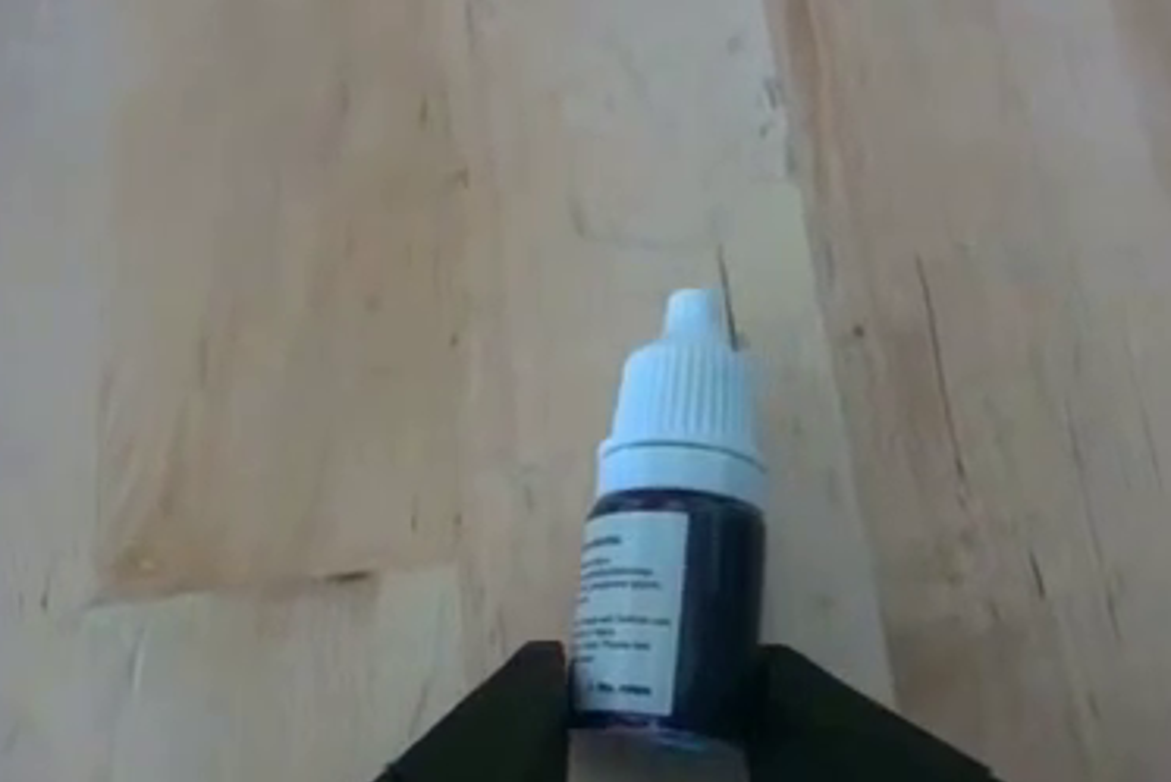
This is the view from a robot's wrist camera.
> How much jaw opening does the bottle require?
about 0.6 in
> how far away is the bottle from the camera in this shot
about 3.6 in
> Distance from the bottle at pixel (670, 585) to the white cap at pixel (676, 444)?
about 0.5 in
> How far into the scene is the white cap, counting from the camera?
about 3.7 in
